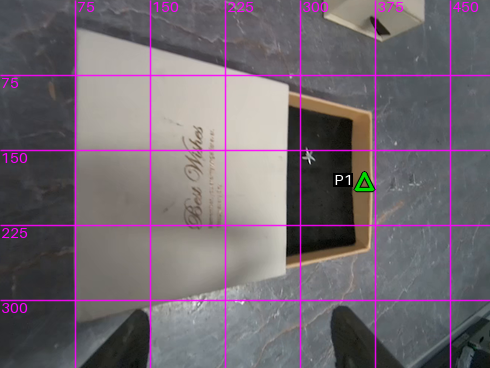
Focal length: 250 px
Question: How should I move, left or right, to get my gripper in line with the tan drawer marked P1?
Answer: right

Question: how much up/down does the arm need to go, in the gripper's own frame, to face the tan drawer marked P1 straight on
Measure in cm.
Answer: up 0.1

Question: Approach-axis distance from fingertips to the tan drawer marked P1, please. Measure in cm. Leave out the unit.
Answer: 11.0

